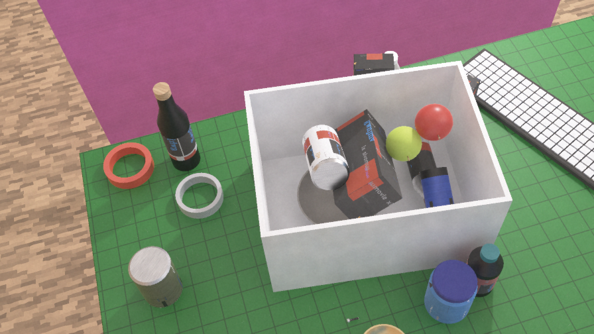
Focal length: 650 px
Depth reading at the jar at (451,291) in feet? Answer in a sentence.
The jar at (451,291) lies at roughly 3.5 feet from the camera.

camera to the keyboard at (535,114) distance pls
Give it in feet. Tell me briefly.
The keyboard at (535,114) is at a depth of 4.5 feet.

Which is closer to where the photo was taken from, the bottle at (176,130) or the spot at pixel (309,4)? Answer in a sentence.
In the depth comparison of the bottle at (176,130) and the spot at pixel (309,4), the closer one is the bottle at (176,130).

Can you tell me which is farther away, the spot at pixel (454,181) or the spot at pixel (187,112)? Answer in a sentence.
Given the spot at pixel (454,181) and the spot at pixel (187,112), the farther one from the lens is the spot at pixel (187,112).

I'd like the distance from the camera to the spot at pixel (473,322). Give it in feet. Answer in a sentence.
The scene depth at the spot at pixel (473,322) is 3.8 feet.

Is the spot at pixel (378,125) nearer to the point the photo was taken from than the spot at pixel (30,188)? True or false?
true

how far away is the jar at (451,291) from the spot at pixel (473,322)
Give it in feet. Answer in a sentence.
The actual distance between the spot at pixel (473,322) and the jar at (451,291) is close to 0.4 feet.

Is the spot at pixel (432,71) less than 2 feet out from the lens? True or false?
false

